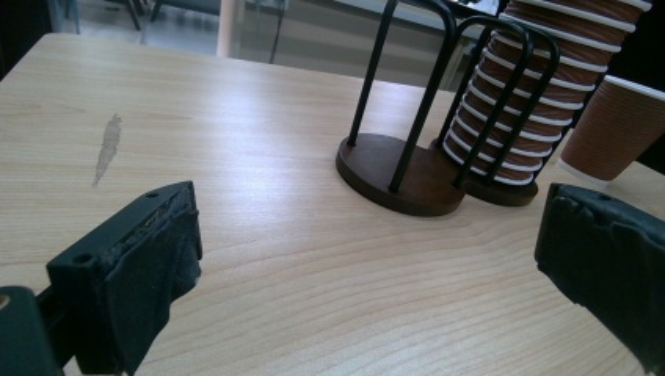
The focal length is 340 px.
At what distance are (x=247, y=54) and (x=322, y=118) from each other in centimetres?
126.8

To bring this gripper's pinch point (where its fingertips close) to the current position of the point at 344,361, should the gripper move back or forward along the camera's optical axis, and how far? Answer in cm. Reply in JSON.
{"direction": "forward", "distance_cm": 2.6}

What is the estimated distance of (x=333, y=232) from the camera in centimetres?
20.5

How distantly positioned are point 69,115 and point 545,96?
0.34 metres

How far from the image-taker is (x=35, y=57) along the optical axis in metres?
0.30

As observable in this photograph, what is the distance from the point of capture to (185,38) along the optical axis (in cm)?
285.0

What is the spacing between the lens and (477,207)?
27.8cm

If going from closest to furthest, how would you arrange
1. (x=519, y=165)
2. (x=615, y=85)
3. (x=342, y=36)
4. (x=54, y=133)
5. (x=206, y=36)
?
(x=54, y=133) < (x=519, y=165) < (x=615, y=85) < (x=342, y=36) < (x=206, y=36)

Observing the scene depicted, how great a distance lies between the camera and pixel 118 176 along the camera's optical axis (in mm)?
198

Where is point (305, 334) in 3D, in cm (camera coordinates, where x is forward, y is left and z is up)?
(14.5, 1.2, -6.2)

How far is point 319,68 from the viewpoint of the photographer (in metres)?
1.63

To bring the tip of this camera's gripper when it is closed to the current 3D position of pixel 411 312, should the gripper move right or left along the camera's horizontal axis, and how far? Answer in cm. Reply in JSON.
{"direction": "right", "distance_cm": 3.0}

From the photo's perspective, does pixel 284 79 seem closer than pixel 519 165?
No

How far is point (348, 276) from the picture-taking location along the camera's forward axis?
7.05 inches

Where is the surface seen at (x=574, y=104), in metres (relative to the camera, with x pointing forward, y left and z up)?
(0.253, -0.182, 0.063)

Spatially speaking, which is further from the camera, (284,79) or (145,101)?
(284,79)

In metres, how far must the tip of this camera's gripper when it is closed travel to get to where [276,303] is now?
0.07

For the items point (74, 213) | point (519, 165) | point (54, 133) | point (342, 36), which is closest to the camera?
point (74, 213)

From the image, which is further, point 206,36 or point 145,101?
point 206,36

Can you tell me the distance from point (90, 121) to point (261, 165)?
123mm

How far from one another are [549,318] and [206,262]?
18.9cm

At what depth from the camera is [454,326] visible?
16.9cm

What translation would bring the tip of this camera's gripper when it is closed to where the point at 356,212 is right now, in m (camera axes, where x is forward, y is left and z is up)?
(0.115, -0.007, -0.009)

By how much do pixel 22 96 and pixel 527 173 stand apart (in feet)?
1.29

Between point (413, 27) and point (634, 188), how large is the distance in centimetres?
149.1

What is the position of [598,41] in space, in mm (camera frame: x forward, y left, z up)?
(226, -178, 98)

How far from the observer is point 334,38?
1570mm
